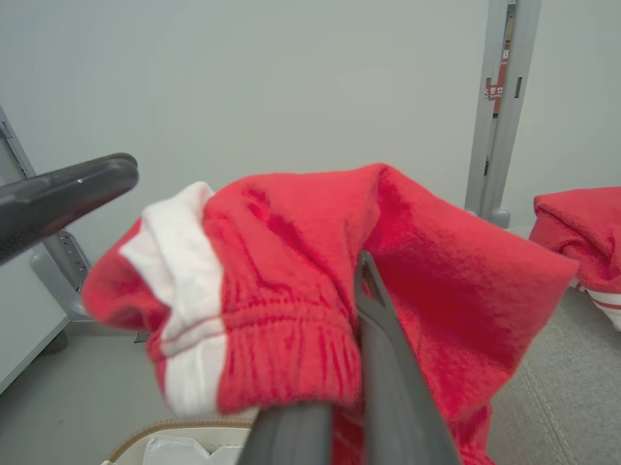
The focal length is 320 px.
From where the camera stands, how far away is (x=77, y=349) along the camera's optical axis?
0.796m

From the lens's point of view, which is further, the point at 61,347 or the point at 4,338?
the point at 61,347

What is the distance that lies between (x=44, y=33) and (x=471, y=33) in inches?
29.64

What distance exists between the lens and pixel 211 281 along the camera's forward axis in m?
0.073

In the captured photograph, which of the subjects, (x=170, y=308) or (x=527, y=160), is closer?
(x=170, y=308)

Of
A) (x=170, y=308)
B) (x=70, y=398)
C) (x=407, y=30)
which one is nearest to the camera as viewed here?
(x=170, y=308)

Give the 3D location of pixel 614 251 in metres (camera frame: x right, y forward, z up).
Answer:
(0.229, 0.216, -0.015)

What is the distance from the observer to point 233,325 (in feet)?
0.222

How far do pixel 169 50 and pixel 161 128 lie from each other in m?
0.147

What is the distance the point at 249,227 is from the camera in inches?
3.31

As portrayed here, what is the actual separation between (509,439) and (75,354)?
0.908 m

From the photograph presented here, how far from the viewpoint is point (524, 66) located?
0.516 meters

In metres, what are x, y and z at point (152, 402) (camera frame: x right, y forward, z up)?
(-0.308, 0.643, -0.335)

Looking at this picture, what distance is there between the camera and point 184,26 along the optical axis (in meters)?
0.552

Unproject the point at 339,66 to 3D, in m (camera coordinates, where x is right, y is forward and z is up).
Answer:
(0.053, 0.555, 0.293)

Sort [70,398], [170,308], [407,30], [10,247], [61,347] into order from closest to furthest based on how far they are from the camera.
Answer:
[170,308]
[10,247]
[407,30]
[70,398]
[61,347]

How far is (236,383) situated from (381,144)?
2.001 ft

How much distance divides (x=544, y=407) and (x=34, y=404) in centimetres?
90.2

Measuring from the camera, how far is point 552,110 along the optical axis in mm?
540

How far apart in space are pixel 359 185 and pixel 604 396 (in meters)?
0.253

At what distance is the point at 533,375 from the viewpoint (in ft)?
0.788

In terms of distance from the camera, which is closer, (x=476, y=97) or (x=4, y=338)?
(x=476, y=97)

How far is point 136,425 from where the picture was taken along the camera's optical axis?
23.90 inches
